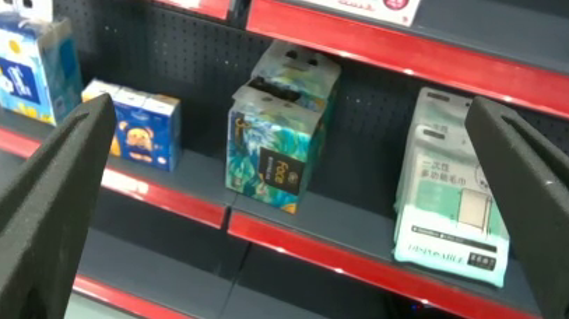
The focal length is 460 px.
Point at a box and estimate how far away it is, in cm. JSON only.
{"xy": [31, 62], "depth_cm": 76.5}
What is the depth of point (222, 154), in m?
0.869
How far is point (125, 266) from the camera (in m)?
1.044
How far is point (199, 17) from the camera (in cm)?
90.3
